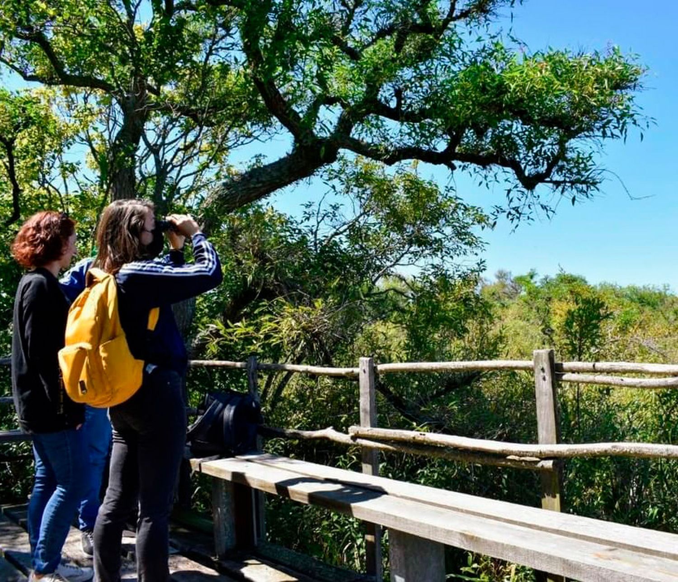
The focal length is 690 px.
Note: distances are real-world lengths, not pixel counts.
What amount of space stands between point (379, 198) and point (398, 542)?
491 cm

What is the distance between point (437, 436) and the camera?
3.92 metres

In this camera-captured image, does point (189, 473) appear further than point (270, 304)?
No

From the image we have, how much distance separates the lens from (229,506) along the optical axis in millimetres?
3904

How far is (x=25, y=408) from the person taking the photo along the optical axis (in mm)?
2953

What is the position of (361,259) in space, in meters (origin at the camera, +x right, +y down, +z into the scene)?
(0.23, -0.33, 7.22)

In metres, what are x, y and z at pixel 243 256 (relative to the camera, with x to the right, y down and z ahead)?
(-0.96, -0.35, 6.98)

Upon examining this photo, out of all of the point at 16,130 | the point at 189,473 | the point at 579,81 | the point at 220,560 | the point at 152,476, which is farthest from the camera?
the point at 16,130

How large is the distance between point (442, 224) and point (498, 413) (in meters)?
2.06

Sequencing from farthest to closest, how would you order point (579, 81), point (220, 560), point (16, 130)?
1. point (16, 130)
2. point (579, 81)
3. point (220, 560)

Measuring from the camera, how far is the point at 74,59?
6.72m

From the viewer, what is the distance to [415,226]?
7195 millimetres

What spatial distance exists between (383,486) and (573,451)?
0.97m

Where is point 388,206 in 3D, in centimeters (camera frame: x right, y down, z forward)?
(53, -89, 734)

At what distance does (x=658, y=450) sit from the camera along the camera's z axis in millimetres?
3062

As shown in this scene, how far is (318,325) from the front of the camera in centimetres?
600

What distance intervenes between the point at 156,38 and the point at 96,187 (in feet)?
6.59

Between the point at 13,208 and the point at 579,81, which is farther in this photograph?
the point at 13,208

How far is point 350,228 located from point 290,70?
1.92 meters

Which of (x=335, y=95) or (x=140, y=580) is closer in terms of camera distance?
(x=140, y=580)

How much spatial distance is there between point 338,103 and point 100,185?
2.60 m

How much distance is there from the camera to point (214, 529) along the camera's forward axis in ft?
12.7

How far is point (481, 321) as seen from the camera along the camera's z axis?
755 centimetres
